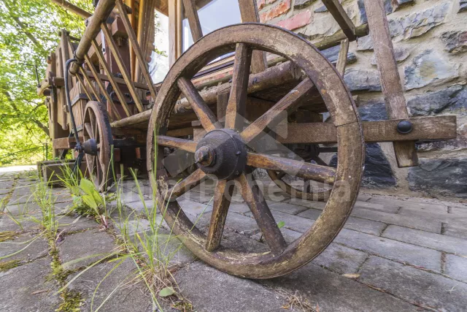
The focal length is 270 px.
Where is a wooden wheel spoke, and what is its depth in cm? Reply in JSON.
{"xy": [292, 167], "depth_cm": 71.7}
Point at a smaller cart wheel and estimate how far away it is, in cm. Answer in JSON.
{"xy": [98, 145], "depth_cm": 172.4}
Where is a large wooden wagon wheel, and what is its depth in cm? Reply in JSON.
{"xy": [237, 157], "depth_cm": 79.3}
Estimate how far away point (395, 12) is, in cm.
153.3
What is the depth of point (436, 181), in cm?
144.4
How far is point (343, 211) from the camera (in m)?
0.615
